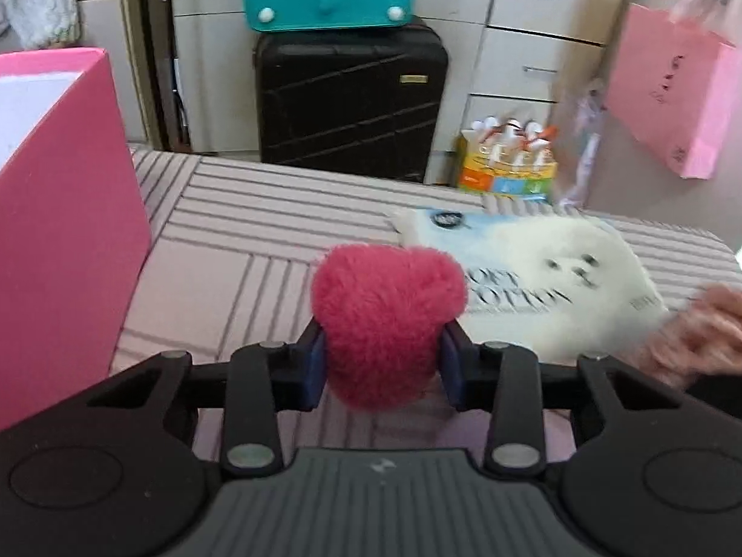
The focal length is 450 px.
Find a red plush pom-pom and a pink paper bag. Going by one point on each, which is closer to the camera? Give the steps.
Red plush pom-pom: at (387, 322), depth ≈ 13.5 cm
Pink paper bag: at (675, 102), depth ≈ 67.3 cm
Compare the depths: 13.5 < 67.3
Closer to the camera: red plush pom-pom
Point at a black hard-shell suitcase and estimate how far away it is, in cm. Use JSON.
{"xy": [351, 105], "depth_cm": 79.5}
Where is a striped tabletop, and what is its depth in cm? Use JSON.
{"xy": [257, 235], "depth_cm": 23.4}
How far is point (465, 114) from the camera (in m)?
1.116
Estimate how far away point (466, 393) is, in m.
0.104
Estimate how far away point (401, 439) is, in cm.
16.5
